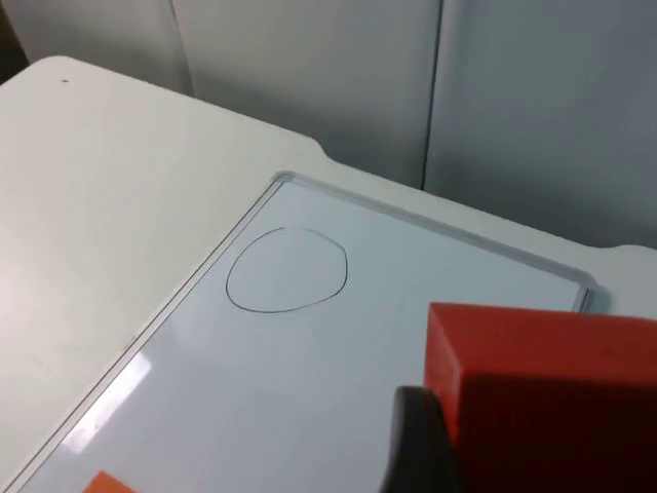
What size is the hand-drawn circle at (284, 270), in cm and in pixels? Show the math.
Real span ~ 12.9 cm
Opposite edges: (230, 270), (347, 270)
Apparent span = 347 - 230 = 117 px
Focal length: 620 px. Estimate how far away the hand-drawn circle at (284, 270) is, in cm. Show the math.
Distance from the camera = focal length * real span / apparent span = 620 * 12.9 / 117 = 68.4 cm
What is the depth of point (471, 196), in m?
0.831
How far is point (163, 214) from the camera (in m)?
0.761
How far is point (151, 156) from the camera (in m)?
0.834
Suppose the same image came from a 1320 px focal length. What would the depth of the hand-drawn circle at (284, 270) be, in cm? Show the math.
Distance from the camera = focal length * real span / apparent span = 1320 * 12.9 / 117 = 145.5 cm
